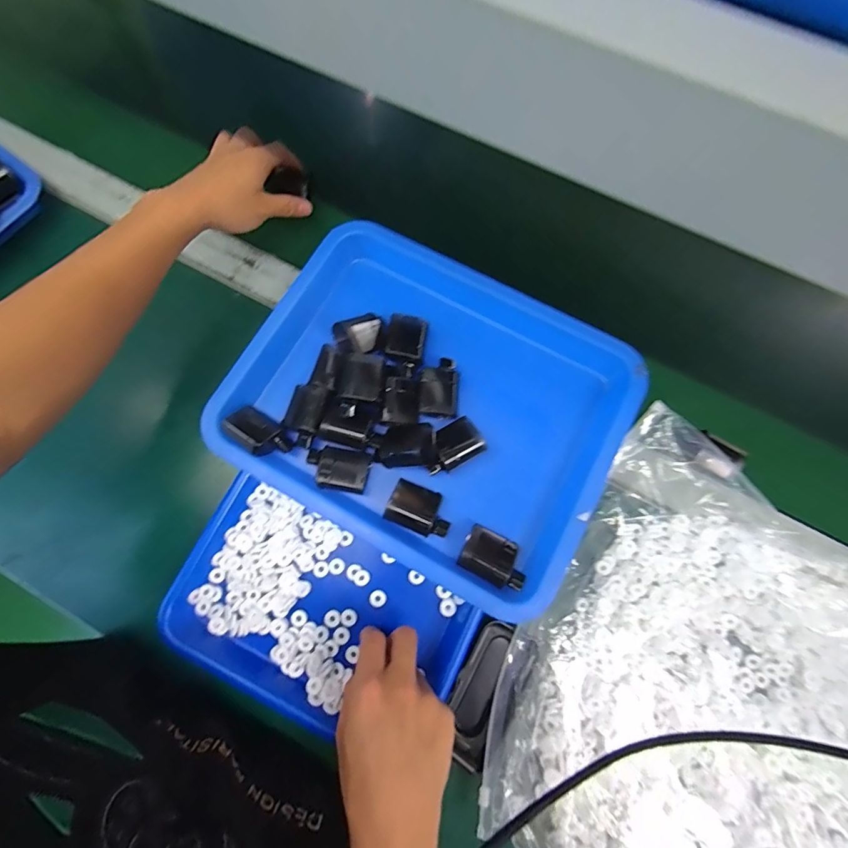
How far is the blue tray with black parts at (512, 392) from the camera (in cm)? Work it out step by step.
Endpoints: (259, 330), (599, 500)
Real size ≈ 35.7 cm
Size in the image = √((599 - 259)² + (500 - 330)²) = 380 px
Focal length ≈ 430 px
Distance from the camera = focal length · real size / size in the image = 430 · 35.7 / 380 = 40.4 cm
